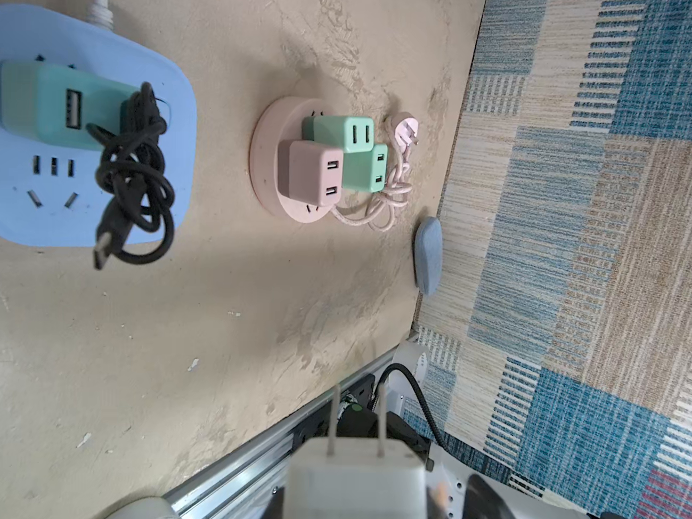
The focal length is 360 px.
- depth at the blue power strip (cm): 16.7
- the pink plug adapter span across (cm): 5.3
